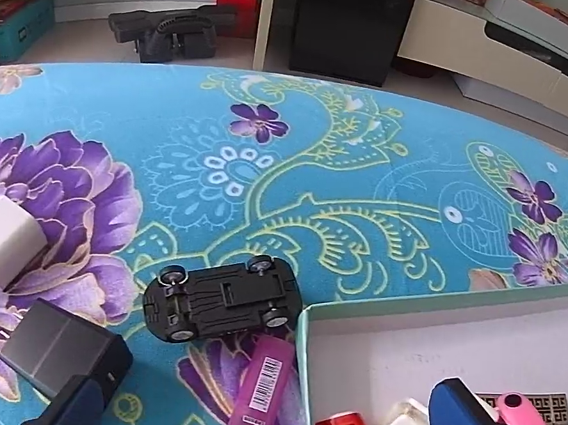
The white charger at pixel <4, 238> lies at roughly 18 cm from the camera.
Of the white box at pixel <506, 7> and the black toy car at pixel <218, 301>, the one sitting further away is the white box.
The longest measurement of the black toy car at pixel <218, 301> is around 7 cm.
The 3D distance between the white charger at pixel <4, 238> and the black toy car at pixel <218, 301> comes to 13 cm.
